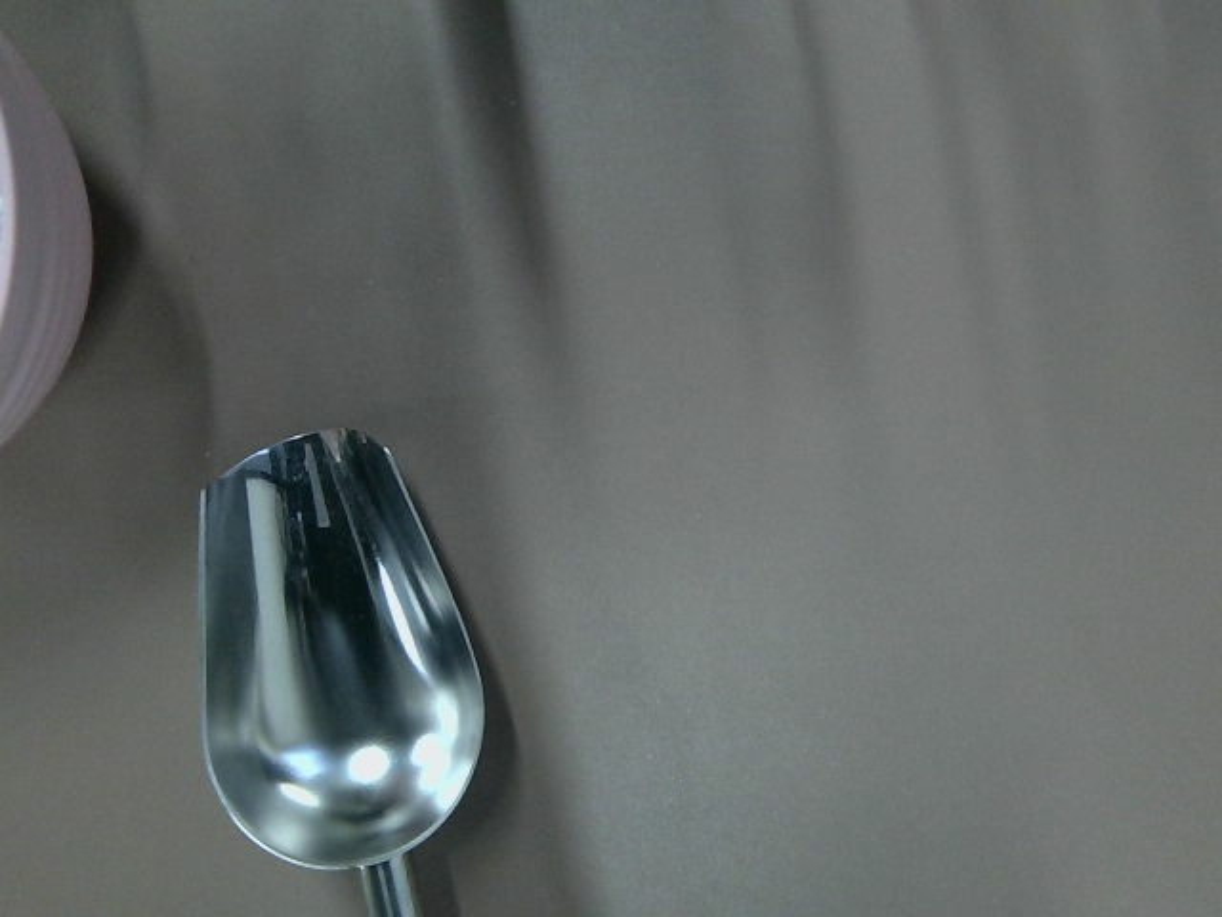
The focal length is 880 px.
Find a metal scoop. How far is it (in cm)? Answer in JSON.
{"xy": [340, 677], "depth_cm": 30.9}
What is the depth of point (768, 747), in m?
0.332
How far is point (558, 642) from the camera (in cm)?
33.2
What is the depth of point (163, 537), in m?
0.333
